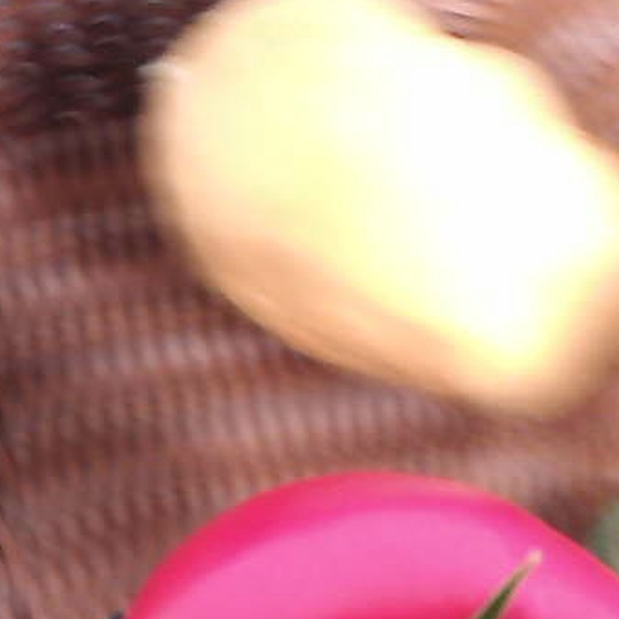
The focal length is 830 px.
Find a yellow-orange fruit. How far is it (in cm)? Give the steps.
Pixel: (400, 223)
Opposite edges: (317, 357), (468, 42)
Apparent span = sqrt((468 - 317)^2 + (357 - 42)^2) = 349 px
Actual span: about 5.8 cm
Distance from the camera = focal length * actual span / apparent span = 830 * 5.8 / 349 = 13.8 cm
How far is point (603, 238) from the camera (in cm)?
14.5
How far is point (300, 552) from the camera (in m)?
0.099
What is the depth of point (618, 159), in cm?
17.1
